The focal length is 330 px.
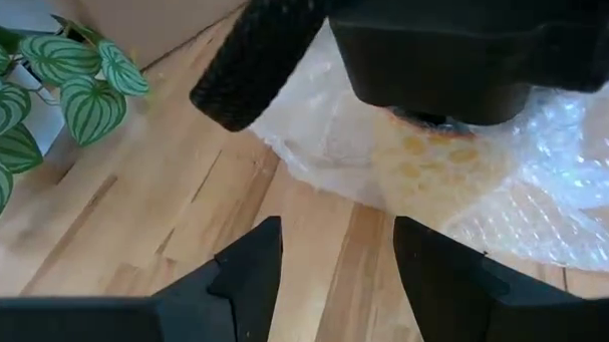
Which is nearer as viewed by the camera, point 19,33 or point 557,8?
point 557,8

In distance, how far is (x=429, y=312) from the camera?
0.080 m

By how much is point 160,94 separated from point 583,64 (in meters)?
0.361

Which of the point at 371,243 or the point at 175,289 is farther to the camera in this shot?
the point at 371,243

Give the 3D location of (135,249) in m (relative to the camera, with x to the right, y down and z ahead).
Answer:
(-0.128, 0.060, 0.247)

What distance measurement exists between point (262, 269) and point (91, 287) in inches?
8.73

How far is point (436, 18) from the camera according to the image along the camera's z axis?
6.9cm

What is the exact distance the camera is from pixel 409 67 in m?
0.078

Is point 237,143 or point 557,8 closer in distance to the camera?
point 557,8

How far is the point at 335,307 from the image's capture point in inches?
7.86

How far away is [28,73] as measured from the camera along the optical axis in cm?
26.3

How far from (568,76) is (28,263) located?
13.47 inches

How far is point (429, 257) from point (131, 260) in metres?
0.232

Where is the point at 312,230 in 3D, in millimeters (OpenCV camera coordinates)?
(6, 42, 232)

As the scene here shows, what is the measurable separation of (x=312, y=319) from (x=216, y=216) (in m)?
0.107

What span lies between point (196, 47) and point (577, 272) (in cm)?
40.8

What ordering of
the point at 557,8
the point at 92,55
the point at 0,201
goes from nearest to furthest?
the point at 557,8 < the point at 0,201 < the point at 92,55

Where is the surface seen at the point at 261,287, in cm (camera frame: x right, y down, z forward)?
(-1.0, 2.8, 7.7)

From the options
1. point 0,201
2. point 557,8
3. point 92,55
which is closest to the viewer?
point 557,8

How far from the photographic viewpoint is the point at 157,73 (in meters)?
0.370

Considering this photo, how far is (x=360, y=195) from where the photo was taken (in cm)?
24.2

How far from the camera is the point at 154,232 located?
9.96 inches

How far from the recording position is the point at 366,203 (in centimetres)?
23.8
